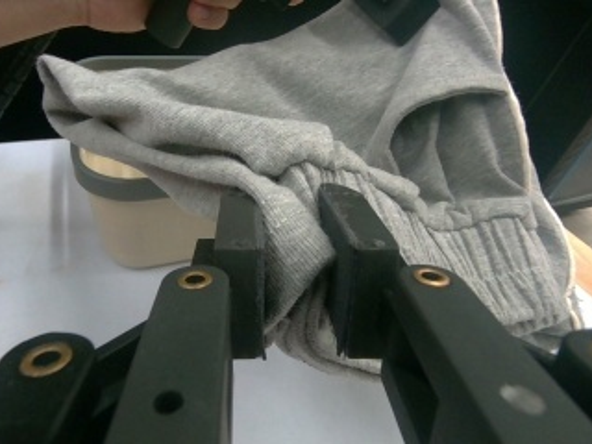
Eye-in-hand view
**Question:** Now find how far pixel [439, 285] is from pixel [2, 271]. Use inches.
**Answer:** 12.1 inches

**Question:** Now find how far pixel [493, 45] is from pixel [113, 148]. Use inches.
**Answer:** 6.2 inches

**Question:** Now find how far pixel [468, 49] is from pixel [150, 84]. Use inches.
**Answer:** 5.2 inches

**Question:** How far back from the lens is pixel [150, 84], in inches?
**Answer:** 5.9 inches

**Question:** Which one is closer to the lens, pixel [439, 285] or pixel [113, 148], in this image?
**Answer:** Pixel [439, 285]

